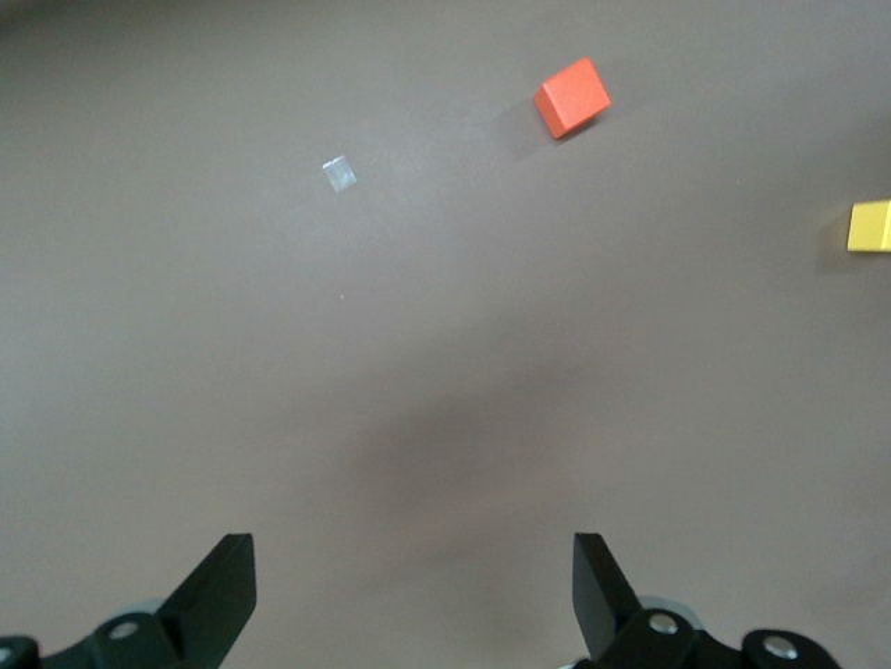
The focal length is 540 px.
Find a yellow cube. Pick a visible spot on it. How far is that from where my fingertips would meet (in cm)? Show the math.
Where the fingertips would meet: at (415, 544), depth ≈ 16.4 cm
Yellow cube: at (870, 216), depth ≈ 56.9 cm
Forward = object depth - fingertip depth = 56.9 - 16.4 = 40.5 cm
Right of the fingertips ≈ 45.8 cm
Down from the fingertips ≈ -19.4 cm
Total distance = √(forward² + right² + down²) = √(40.5² + 45.8² + (-19.4)²) = 64.1 cm
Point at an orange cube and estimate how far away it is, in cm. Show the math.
Location: (571, 98)
Opposite edges: (557, 72), (585, 122)
Apparent size = √((585 - 557)² + (122 - 72)²) = 57 px
Actual size ≈ 5.3 cm
Depth = focal length × actual size / apparent size = 540 × 5.3 / 57 = 50.2 cm
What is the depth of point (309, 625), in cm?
63.9
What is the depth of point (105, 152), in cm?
53.5
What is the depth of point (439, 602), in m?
0.642
